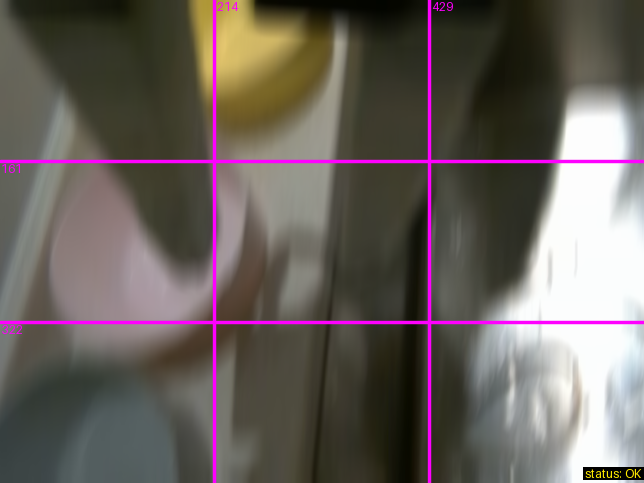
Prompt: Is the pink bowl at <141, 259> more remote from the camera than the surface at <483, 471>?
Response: No

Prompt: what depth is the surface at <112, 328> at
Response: Around 11.0 inches

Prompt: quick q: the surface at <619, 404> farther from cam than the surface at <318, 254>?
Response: Yes

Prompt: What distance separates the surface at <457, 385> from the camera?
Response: Around 16.6 inches

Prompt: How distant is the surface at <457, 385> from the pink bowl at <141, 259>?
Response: Around 11.0 inches

